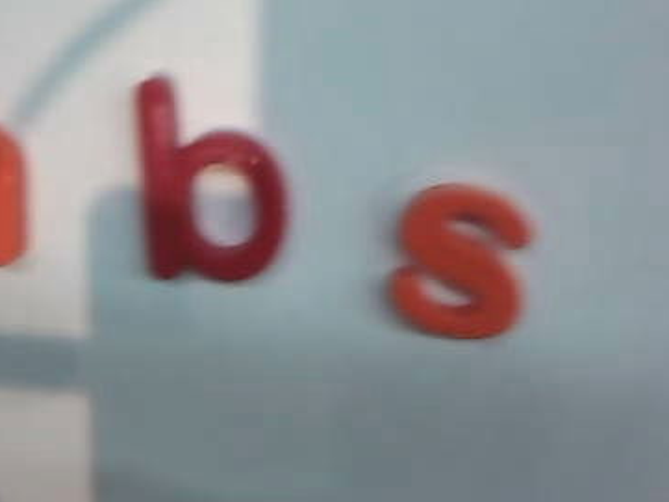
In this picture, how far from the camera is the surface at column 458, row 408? 143mm.
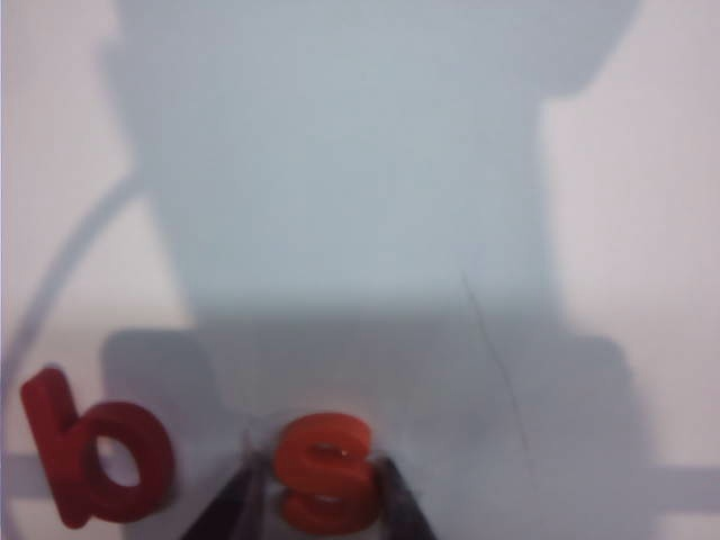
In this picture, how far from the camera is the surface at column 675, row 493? 102mm.
